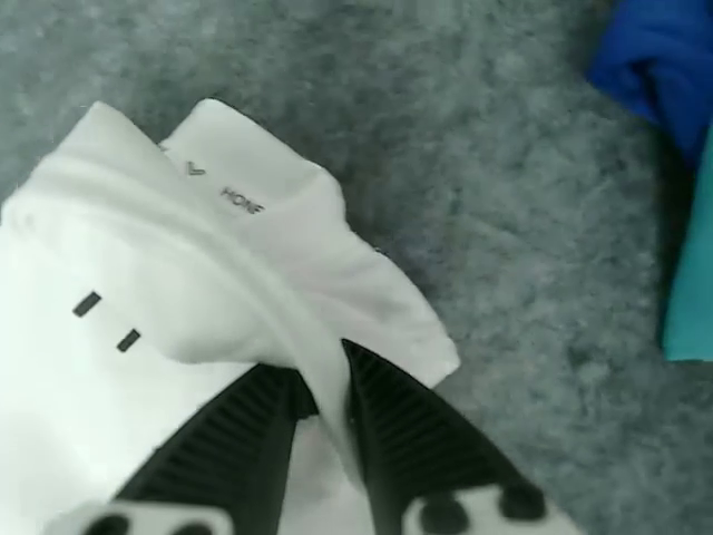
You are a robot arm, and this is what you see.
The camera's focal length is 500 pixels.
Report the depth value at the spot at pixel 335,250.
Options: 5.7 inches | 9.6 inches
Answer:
5.7 inches
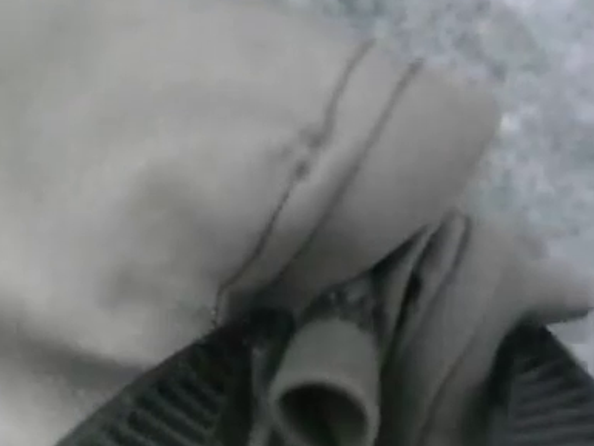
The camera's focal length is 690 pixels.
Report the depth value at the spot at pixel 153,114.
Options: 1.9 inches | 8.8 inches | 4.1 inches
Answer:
4.1 inches
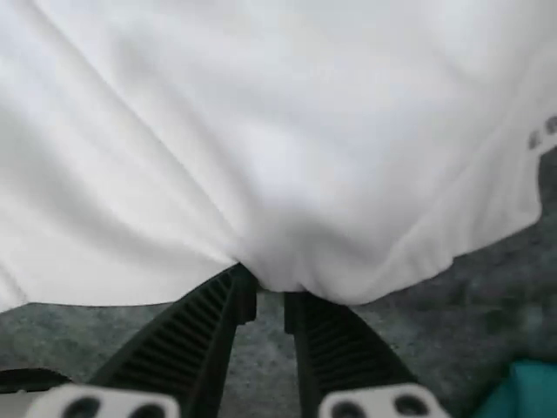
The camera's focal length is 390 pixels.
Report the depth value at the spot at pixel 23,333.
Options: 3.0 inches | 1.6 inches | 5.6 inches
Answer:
5.6 inches
